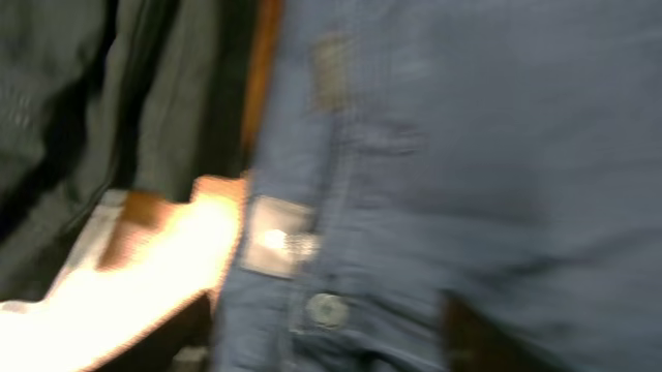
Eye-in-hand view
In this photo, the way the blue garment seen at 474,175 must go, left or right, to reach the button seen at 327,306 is left.
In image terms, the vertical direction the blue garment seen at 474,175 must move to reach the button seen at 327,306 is down.
